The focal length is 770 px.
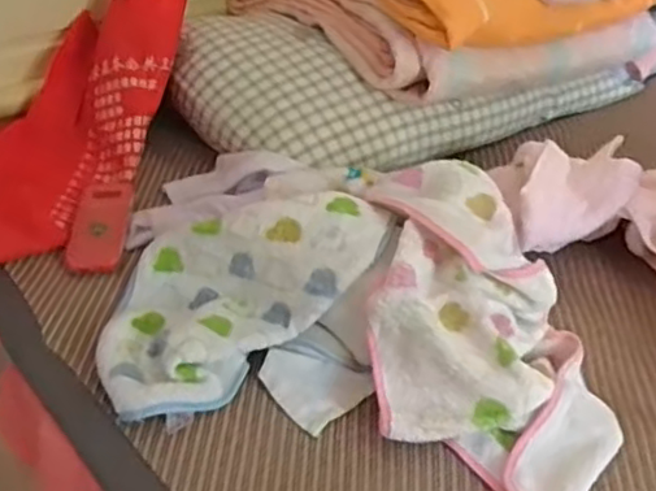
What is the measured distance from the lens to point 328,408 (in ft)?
2.136

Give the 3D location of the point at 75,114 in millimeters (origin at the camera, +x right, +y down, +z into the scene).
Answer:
(-307, -159, 898)

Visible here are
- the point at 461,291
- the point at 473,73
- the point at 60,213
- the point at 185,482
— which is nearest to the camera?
the point at 185,482

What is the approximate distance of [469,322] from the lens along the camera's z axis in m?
0.638

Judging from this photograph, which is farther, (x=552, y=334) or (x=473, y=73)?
(x=473, y=73)

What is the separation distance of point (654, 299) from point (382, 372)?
332mm

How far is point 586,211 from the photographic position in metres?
0.817

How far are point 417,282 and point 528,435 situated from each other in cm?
14.7

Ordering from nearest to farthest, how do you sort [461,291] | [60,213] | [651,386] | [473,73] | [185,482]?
[185,482]
[461,291]
[651,386]
[60,213]
[473,73]

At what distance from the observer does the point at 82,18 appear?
906 millimetres

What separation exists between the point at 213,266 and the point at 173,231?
0.058 metres

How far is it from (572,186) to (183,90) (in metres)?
0.451

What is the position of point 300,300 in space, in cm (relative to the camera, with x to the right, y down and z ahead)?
(-2.5, 4.6, 66.6)

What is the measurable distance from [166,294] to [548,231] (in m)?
0.392

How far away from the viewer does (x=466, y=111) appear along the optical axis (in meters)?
0.959

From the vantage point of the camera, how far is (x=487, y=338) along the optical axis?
2.078 feet

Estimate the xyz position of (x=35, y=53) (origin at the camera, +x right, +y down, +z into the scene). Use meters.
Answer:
(-0.364, -0.238, 0.909)

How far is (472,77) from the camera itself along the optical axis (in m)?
0.891

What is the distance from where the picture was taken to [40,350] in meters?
0.646

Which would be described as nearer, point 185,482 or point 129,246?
point 185,482

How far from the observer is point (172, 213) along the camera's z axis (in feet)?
2.632

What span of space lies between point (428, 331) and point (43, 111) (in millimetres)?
529

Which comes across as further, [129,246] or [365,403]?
[129,246]
